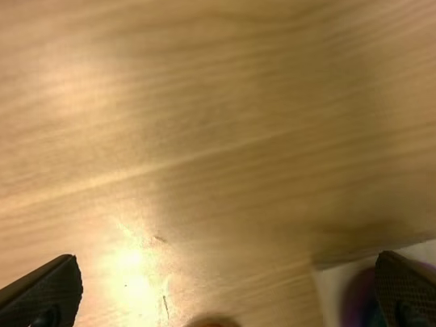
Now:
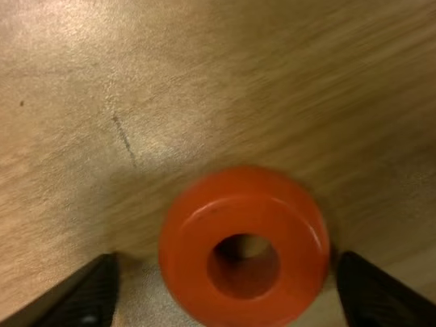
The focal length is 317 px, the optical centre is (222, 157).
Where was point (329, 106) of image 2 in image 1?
[252, 303]
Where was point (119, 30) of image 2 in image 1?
[172, 263]
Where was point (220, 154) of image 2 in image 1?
[205, 317]
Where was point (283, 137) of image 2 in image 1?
[232, 313]
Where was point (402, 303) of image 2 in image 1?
on the gripper
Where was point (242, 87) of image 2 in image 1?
[218, 291]
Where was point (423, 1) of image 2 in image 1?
[291, 267]
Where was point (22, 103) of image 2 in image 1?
[125, 286]
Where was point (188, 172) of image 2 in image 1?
[190, 323]
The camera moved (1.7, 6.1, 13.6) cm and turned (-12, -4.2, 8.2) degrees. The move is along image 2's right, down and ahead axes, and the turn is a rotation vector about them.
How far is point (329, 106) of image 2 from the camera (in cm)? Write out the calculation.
In image 1: (252, 303)
Lens distortion: small
Without the rotation = (252, 303) rotated by (12, 4.2, -8.2) degrees = (288, 223)
Parallax in y = 223 - 106 = 117 px
Pixels from centre = 223 - 157 = 66 px
Depth = (focal length · move down - pixels from centre · move ahead) / parallax = (317 · 6.1 - 66 · 13.6) / 117 = (1933.7 - 897.6) / 117 = 1036.1 / 117 = 8.9 cm
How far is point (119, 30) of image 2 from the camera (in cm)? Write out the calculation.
In image 1: (172, 263)
Lens distortion: small
Without the rotation = (172, 263) rotated by (12, 4.2, -8.2) degrees = (208, 197)
Parallax in y = 197 - 30 = 167 px
Pixels from centre = 197 - 157 = 40 px
Depth = (focal length · move down - pixels from centre · move ahead) / parallax = (317 · 6.1 - 40 · 13.6) / 167 = (1933.7 - 544) / 167 = 1389.7 / 167 = 8.3 cm
